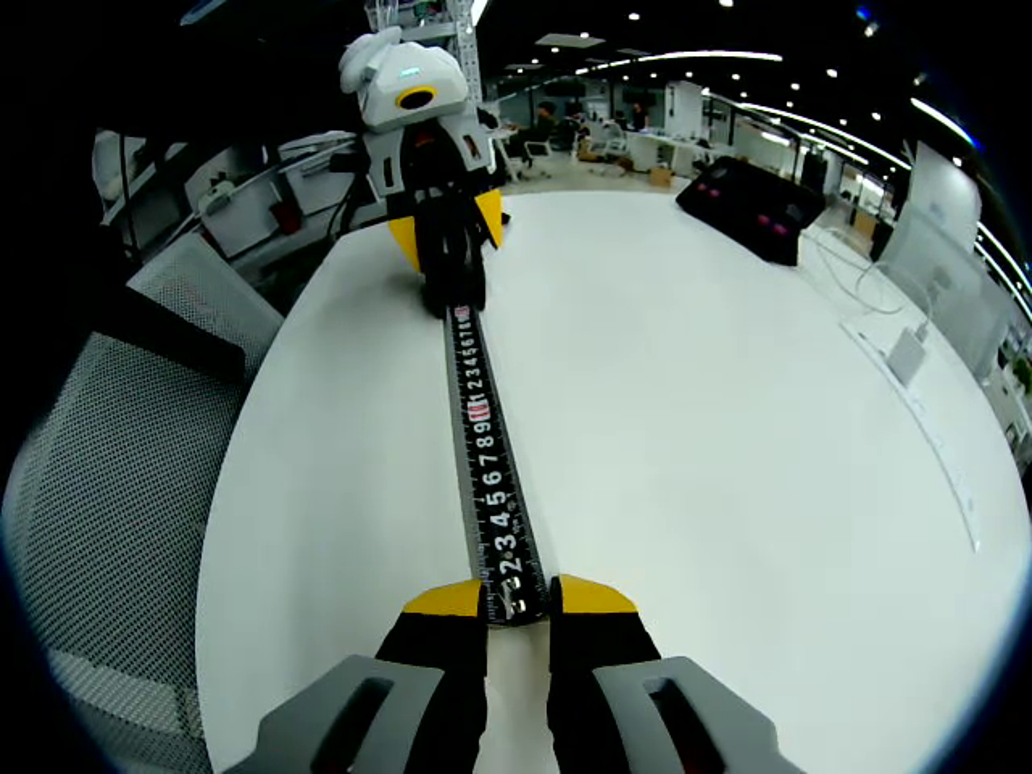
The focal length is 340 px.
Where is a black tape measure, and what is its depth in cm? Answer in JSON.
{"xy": [495, 516], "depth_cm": 13.7}
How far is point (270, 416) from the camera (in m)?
0.202
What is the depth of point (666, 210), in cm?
43.4
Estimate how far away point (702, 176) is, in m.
0.418
